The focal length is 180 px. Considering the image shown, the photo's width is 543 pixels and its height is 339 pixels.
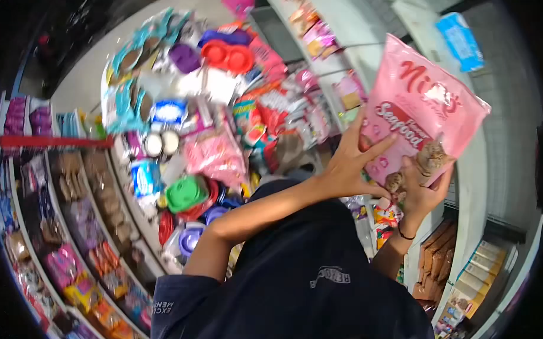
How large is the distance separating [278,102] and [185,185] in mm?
690

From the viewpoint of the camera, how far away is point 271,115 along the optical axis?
1029mm

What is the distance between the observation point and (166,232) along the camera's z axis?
873 mm

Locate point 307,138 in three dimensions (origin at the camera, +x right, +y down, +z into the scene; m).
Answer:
(0.246, -0.212, 1.224)

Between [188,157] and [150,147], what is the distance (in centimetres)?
22.5

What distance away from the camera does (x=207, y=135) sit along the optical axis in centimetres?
84.8

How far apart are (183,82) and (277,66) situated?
1.679ft

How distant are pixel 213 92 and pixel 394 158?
2.876 feet

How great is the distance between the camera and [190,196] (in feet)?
2.334

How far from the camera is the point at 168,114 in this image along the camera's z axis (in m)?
0.668

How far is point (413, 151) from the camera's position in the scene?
21.5 cm

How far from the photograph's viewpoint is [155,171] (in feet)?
2.520

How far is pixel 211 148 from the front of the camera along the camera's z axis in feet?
2.716

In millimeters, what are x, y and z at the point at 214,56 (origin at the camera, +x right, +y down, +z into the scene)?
(-290, -581, 771)

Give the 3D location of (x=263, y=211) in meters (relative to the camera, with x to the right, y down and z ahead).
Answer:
(-0.015, 0.080, 0.343)

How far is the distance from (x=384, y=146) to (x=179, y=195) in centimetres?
76.4

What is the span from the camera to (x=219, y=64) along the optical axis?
2.643 feet
